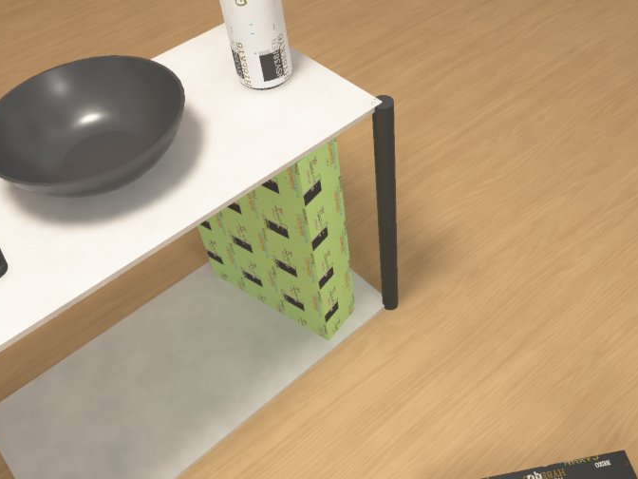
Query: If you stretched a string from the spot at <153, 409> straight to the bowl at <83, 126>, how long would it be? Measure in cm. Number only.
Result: 34.2
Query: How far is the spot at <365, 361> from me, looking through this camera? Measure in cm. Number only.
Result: 77.4
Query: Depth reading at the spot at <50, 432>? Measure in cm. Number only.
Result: 75.4
